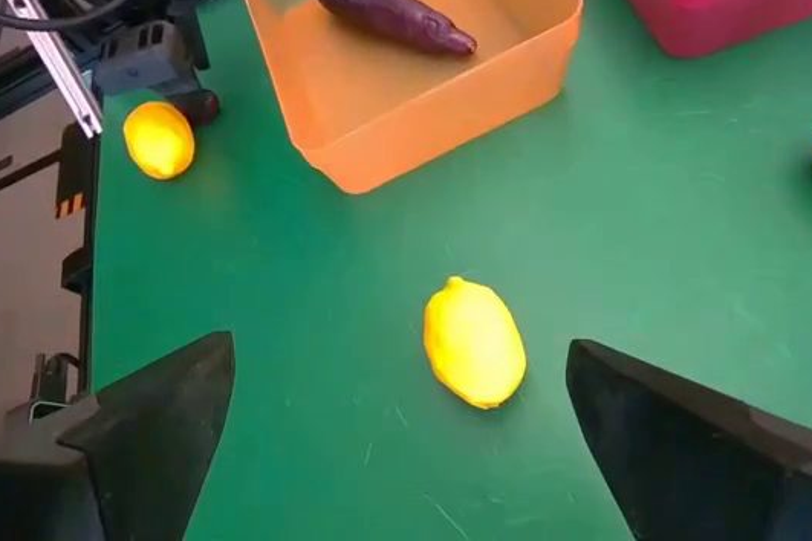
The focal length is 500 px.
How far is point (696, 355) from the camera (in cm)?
24.5
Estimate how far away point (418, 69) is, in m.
0.38
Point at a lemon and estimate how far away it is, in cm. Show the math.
Position in the image: (471, 336)
Edges: (430, 299), (516, 385)
Apparent size = sqrt((516 - 430)^2 + (385 - 299)^2) = 122 px
Actual size: about 6.1 cm
Distance from the camera = focal length * actual size / apparent size = 500 * 6.1 / 122 = 25.0 cm
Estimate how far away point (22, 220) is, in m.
2.00
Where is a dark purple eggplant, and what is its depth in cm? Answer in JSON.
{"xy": [410, 20], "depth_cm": 36.9}
